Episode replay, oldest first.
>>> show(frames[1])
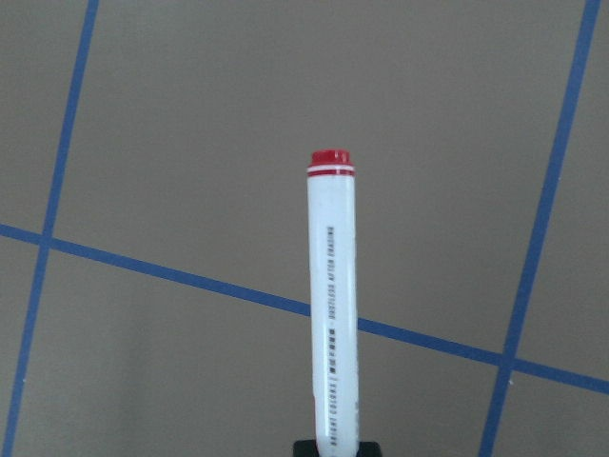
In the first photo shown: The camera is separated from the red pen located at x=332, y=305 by 12.9 cm.
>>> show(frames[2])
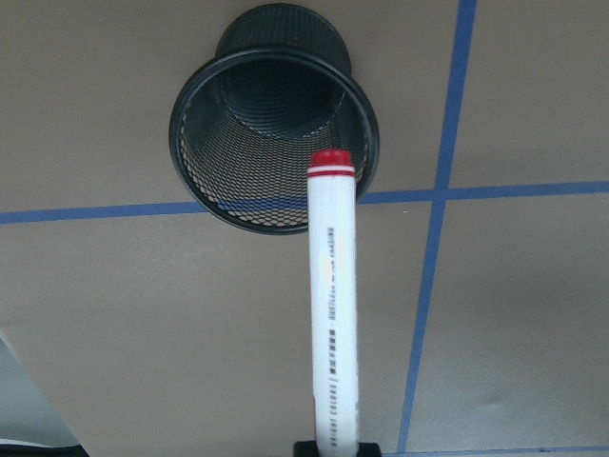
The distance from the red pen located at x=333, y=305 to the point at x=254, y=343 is 32.0 cm.
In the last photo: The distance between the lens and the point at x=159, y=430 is 53.0 cm.
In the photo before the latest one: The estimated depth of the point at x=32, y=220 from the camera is 39.5 cm.
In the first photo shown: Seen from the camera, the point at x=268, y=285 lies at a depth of 36.9 cm.
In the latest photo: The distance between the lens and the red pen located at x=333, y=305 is 12.6 cm.
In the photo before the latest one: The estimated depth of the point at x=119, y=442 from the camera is 39.0 cm.
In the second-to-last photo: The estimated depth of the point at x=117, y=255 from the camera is 38.6 cm.
